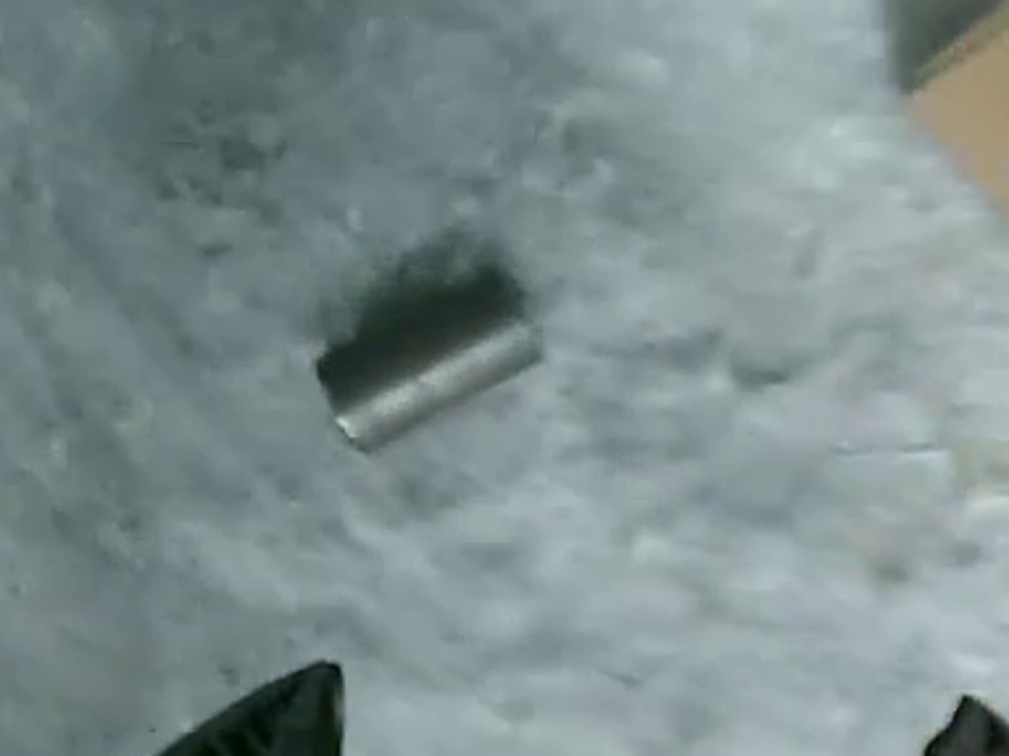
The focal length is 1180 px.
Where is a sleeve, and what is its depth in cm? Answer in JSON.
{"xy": [428, 356], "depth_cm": 19.0}
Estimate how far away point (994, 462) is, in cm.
20.4
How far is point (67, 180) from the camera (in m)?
0.20
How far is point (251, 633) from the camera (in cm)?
20.7
